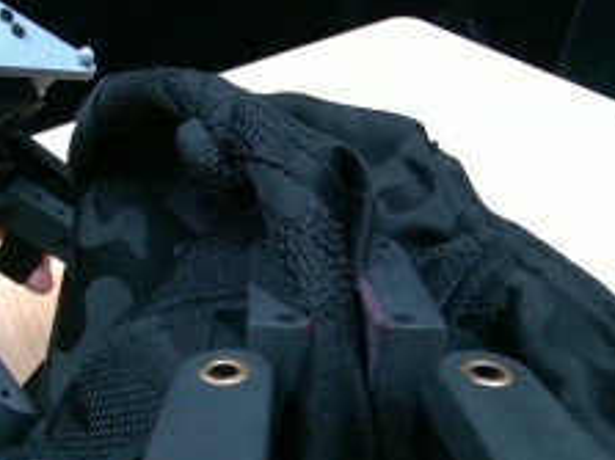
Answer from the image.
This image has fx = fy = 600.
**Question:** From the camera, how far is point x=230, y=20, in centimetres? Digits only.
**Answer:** 119.4

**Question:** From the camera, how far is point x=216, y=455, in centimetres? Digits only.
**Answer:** 5.8

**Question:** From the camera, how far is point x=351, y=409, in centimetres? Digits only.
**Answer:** 7.9

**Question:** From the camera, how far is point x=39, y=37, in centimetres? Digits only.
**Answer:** 21.7

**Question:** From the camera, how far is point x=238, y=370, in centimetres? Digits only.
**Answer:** 7.3

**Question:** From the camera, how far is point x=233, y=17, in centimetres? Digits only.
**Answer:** 119.7

